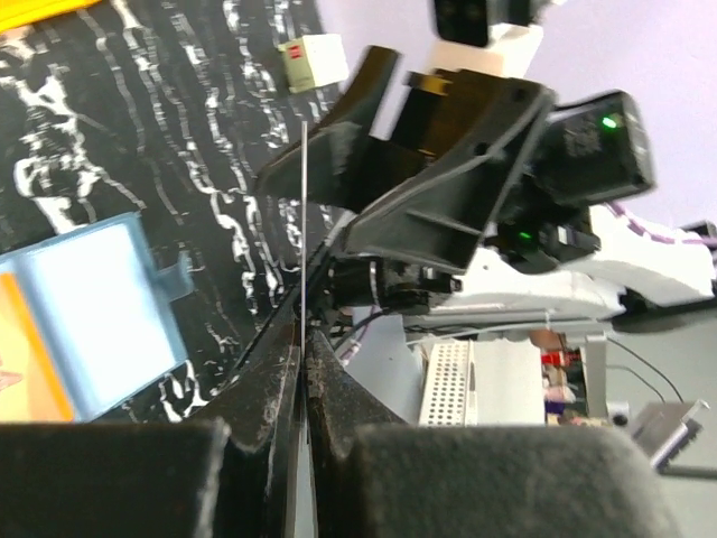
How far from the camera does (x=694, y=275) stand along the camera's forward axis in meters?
0.49

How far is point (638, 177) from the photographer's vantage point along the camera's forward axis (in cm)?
28.9

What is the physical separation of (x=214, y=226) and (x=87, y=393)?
0.595 feet

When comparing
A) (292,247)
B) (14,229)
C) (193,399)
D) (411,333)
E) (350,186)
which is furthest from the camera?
(411,333)

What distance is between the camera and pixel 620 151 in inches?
11.34

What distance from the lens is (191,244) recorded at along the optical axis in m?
0.36

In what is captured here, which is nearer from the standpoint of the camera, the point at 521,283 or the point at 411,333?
the point at 521,283

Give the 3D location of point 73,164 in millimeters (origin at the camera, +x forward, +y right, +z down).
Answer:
(271, -169, -62)

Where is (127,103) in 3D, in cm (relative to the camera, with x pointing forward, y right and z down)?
(31.6, -15.8, -11.3)

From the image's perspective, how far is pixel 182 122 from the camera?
1.211 ft

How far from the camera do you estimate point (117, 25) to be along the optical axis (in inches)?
12.36

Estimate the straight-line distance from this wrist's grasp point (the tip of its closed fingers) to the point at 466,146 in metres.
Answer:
0.14

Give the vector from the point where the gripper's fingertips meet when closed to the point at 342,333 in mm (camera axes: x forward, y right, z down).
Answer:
(471, -4, 63)

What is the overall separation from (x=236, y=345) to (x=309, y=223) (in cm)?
20.3

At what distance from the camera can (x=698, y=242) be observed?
0.50m

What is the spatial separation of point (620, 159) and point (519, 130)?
3.26 inches

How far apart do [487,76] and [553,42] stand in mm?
472

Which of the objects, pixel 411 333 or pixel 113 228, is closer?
pixel 113 228

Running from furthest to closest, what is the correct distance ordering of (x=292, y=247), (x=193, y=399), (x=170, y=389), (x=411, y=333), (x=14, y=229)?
(x=411, y=333), (x=292, y=247), (x=193, y=399), (x=170, y=389), (x=14, y=229)

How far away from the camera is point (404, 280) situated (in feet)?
1.73

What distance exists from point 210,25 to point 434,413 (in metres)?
0.74

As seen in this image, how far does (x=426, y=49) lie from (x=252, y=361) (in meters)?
0.51

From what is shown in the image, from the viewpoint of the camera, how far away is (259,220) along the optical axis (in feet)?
1.53

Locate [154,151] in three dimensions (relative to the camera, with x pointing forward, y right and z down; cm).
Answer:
(33.7, -14.8, -8.5)

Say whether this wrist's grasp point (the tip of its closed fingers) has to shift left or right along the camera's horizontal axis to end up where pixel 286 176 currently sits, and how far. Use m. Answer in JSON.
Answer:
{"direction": "left", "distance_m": 0.022}

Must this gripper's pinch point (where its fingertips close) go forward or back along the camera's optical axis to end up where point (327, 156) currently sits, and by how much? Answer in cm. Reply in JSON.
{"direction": "forward", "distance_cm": 13.3}

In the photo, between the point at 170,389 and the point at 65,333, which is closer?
the point at 65,333
